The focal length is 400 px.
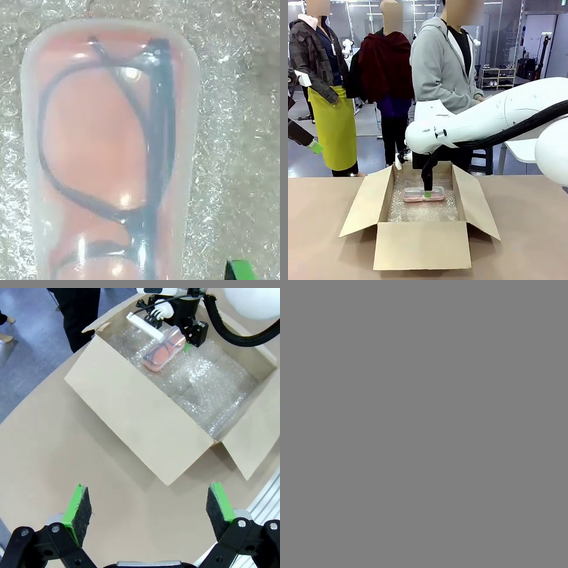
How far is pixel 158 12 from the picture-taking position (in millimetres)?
149

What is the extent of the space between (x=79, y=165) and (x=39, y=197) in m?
0.026

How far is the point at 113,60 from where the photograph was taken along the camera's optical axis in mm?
138

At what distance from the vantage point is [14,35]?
0.147 metres

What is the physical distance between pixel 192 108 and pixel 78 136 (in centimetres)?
4.6

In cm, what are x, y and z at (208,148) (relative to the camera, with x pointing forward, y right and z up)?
(16.9, 2.9, -0.3)

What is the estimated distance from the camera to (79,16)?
146 millimetres

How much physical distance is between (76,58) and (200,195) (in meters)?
0.081

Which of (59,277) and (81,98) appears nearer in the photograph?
(81,98)

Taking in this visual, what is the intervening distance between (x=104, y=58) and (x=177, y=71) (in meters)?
0.027

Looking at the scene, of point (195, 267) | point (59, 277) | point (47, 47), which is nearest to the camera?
point (47, 47)

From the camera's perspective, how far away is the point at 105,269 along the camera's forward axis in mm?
158

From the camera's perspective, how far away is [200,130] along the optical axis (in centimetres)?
16.6

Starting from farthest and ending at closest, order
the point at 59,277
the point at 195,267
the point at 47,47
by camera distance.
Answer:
the point at 195,267 > the point at 59,277 > the point at 47,47

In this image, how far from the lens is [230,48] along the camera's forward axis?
158 mm

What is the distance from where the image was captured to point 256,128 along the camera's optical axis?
0.170 metres

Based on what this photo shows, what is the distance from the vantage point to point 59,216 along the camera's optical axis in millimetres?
153

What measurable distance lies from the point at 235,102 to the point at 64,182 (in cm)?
7.7

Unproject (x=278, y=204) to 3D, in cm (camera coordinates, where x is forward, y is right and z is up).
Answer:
(17.8, 6.5, -3.0)

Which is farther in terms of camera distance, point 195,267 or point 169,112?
point 195,267

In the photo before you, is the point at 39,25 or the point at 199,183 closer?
the point at 39,25

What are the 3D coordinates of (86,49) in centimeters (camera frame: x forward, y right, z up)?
(13.8, -1.9, 3.2)

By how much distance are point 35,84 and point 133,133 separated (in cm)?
4.0
